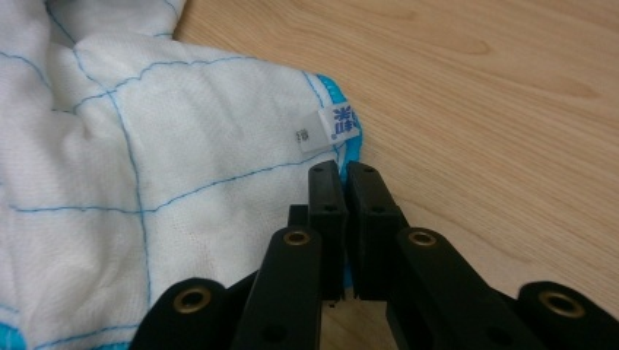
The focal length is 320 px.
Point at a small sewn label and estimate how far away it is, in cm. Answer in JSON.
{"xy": [327, 127], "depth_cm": 10.7}
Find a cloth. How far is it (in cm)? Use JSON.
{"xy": [155, 164], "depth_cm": 12.0}
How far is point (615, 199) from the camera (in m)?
0.12
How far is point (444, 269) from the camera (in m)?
0.06
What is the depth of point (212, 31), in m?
0.16
